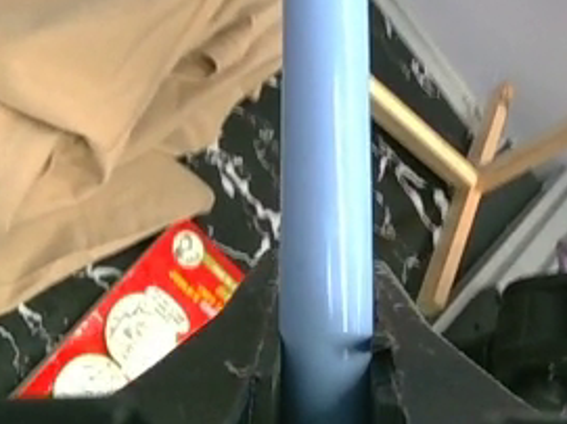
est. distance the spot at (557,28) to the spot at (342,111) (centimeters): 72.8
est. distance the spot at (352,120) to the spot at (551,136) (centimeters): 55.5
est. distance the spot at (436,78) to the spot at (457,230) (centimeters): 16.9
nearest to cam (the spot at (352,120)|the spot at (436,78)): spot at (352,120)
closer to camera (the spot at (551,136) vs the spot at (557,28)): spot at (551,136)
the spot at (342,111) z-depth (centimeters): 10.3
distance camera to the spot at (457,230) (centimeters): 66.7
